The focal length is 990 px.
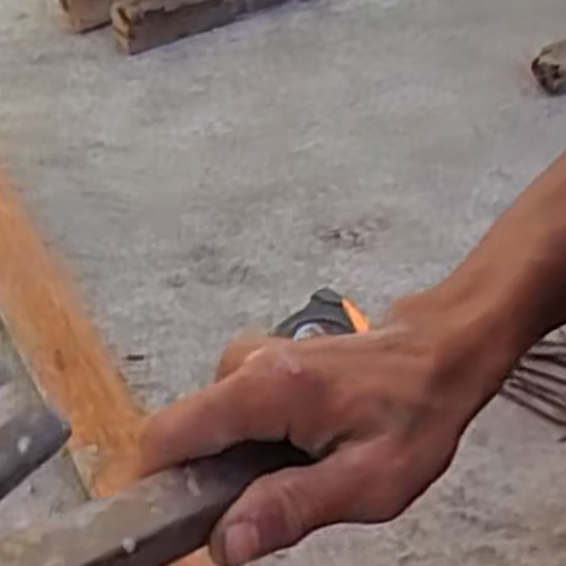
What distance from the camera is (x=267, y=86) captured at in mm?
998

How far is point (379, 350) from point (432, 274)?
470 mm

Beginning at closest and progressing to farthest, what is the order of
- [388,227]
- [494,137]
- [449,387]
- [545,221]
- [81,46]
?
[449,387]
[545,221]
[388,227]
[494,137]
[81,46]

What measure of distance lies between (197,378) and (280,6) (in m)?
0.509

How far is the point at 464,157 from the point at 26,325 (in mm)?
435

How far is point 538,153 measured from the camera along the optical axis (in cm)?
92.7

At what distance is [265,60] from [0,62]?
281mm

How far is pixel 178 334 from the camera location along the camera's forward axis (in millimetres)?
769

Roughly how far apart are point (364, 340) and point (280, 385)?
5.5 centimetres

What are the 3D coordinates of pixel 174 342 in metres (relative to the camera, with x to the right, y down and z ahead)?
(-0.084, 0.046, 0.763)

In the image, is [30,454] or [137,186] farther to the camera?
[137,186]

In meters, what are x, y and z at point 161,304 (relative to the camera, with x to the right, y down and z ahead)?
(-0.097, 0.017, 0.790)

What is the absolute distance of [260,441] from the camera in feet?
1.059

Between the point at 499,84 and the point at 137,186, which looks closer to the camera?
the point at 137,186

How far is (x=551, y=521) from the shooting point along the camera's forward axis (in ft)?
2.199

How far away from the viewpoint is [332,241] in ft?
2.764

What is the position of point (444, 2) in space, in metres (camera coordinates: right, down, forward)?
(0.179, -0.313, 1.104)

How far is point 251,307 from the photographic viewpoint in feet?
2.597

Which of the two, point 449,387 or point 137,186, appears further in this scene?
point 137,186

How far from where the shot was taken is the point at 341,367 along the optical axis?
0.335 metres

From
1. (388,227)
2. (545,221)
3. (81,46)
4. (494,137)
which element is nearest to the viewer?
(545,221)

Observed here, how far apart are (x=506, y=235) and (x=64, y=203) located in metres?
0.546

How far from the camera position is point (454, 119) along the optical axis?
37.67 inches
